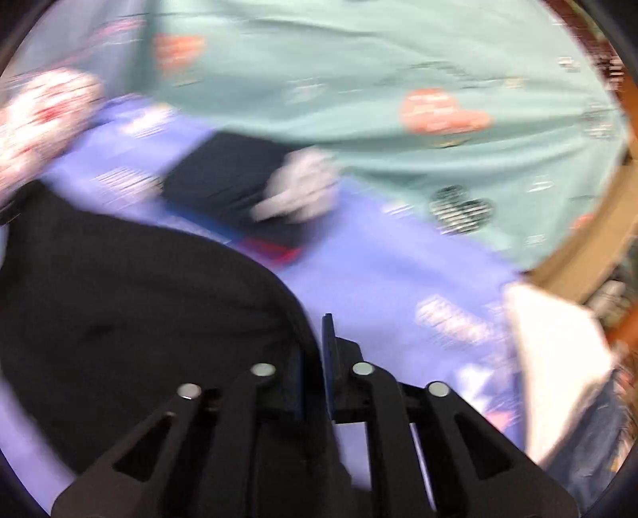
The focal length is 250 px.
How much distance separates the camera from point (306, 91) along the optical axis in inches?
13.90

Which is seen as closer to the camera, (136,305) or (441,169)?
(136,305)

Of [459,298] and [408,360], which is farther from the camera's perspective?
[459,298]

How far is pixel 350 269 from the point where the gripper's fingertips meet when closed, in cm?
22.8

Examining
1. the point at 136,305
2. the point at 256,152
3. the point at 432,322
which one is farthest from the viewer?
the point at 432,322

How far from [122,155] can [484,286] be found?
30.36 inches

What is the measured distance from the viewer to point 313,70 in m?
0.325

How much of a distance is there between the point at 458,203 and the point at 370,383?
1.668 feet

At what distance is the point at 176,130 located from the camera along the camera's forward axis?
0.404 meters

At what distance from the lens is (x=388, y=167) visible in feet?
1.366

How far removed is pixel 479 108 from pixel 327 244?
371mm

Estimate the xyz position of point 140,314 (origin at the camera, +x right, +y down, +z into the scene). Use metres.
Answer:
(-0.172, 0.052, 0.192)

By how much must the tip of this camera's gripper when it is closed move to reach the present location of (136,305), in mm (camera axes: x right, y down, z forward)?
(-177, 7, 63)

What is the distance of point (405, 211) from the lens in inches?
18.20

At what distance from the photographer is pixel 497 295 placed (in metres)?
0.418

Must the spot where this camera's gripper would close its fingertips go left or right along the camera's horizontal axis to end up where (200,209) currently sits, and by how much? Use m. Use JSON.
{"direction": "left", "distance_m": 0.125}

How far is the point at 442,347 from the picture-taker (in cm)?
33.7

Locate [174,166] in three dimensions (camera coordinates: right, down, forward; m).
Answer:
(-0.182, -0.122, 0.262)

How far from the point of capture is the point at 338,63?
31.0 cm

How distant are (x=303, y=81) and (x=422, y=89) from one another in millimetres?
202

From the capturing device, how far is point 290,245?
301 millimetres

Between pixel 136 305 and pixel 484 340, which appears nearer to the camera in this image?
pixel 136 305

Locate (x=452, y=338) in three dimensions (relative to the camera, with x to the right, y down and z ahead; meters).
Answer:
(0.228, 0.128, 0.352)

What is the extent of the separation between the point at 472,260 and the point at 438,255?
10.7 cm

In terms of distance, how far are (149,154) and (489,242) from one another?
756 mm

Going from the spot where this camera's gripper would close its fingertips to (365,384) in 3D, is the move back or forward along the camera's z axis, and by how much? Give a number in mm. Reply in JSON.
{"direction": "back", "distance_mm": 56}

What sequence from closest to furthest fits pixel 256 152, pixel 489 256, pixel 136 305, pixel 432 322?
pixel 136 305
pixel 256 152
pixel 432 322
pixel 489 256
